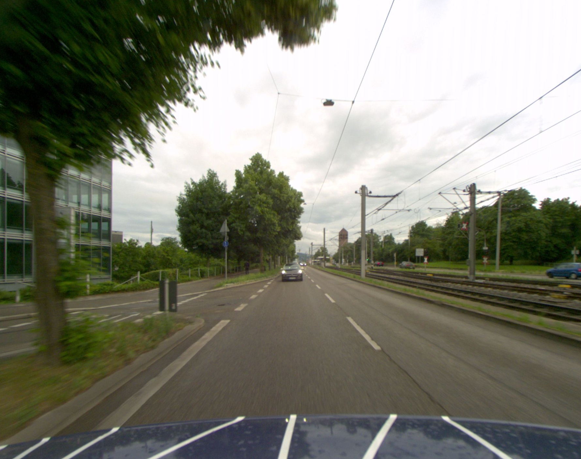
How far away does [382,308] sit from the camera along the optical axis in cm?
978

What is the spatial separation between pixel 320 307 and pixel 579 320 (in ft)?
25.3

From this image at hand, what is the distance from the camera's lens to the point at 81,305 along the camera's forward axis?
4006 mm

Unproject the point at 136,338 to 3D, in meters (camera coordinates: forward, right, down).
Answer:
(5.73, -3.09, 2.18)

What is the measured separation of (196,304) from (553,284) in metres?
22.5

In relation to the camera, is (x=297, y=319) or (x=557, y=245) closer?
(x=297, y=319)

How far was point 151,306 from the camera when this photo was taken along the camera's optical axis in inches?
475

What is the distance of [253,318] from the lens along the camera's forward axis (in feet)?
27.9

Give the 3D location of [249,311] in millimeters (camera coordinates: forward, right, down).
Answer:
(9717, -1376, 2762)

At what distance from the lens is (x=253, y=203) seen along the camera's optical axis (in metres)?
31.2

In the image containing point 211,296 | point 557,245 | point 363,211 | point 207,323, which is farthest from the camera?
point 557,245

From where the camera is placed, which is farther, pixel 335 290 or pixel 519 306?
pixel 335 290

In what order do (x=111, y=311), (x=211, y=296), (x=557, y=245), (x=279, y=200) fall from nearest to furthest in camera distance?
(x=111, y=311), (x=211, y=296), (x=279, y=200), (x=557, y=245)

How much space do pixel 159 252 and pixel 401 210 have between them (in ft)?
195

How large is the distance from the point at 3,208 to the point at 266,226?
2291 cm

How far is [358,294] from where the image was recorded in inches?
551

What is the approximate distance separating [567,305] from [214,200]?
30248 millimetres

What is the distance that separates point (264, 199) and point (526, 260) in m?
65.6

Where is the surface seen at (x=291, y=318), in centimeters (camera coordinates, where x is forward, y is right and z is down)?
(852, 1, 263)

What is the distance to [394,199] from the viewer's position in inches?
971

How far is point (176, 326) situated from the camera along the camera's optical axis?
6981 mm

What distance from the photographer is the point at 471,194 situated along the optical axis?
24753mm

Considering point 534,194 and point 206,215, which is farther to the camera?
point 534,194
